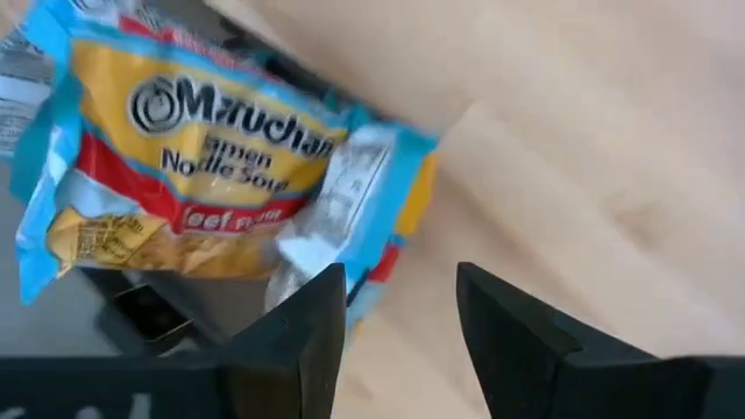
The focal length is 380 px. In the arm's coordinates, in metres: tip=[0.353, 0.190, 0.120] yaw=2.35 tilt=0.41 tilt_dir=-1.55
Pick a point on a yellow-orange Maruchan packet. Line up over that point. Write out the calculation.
Yellow-orange Maruchan packet: pixel (177, 146)
Spot straight below the gripper: (450, 224)
Gap right in the picture ≈ -0.095 m
Gap up in the picture ≈ 0.040 m
Picture right, in the arm's axes = (cos(yaw), sin(yaw)) = (cos(2.35), sin(2.35)) = (-0.703, 0.711)
Picture up, in the arm's axes = (-sin(yaw), cos(yaw)) = (-0.711, -0.703)
Move = gap right × picture right + gap up × picture up = -0.095 × (-0.703, 0.711) + 0.040 × (-0.711, -0.703) = (0.038, -0.096) m
New position = tip + move = (0.353, 0.190) + (0.038, -0.096) = (0.391, 0.094) m
Distance to move = √(0.038² + (-0.096)²) = 0.103 m
Lined up before moving (within 0.02 m)? 0.103 ≥ 0.02, so no
